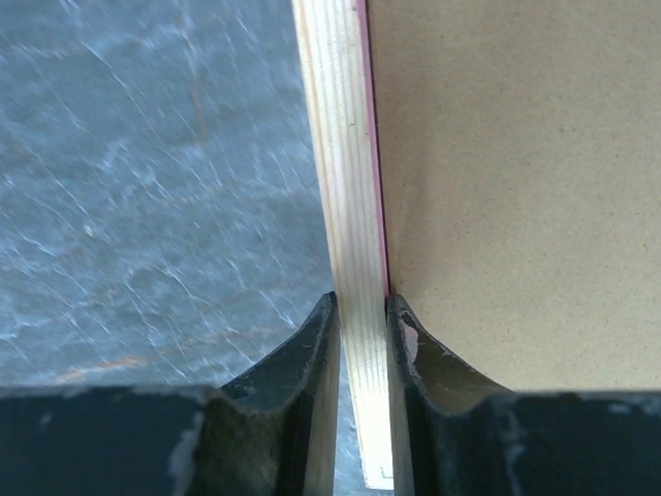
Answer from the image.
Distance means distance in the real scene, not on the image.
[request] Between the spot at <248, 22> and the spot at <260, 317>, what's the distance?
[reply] 104 mm
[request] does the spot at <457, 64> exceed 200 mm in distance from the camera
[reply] Nope
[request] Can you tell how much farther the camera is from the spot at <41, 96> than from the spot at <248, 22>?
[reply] 24 mm
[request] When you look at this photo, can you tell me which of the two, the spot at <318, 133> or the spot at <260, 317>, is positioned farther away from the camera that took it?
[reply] The spot at <260, 317>
